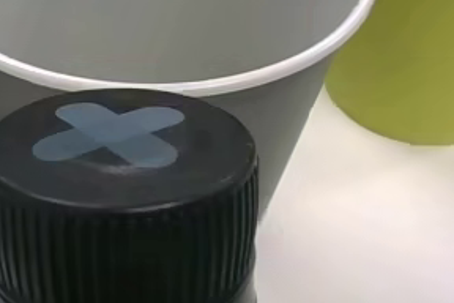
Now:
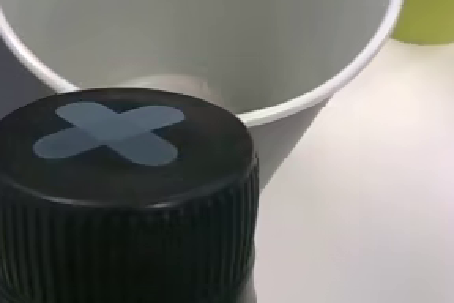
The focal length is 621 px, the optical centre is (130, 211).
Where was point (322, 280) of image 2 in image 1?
out of view
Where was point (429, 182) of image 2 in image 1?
[432, 283]
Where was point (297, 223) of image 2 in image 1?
out of view
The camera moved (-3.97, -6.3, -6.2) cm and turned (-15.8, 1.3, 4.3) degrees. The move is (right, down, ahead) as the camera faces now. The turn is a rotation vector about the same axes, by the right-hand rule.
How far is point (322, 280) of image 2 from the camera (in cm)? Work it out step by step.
In image 1: out of view, so can't triangulate
Estimated depth ≈ 47.0 cm
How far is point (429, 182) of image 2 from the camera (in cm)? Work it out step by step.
In image 1: (432, 283)
Lens distortion: small
Without the rotation = (432, 283) rotated by (15.8, -1.3, -4.3) degrees = (416, 88)
Disparity in y = 88 - 182 = -94 px
Pixels from centre = 88 - 211 = -123 px
Depth = (focal length × move down - pixels from centre × move ahead) / disparity = (621 × (-6.3) - (-123) × (-6.2)) / (-94) = (-3912.3 - 762.6) / (-94) = -4674.9 / (-94) = 49.7 cm
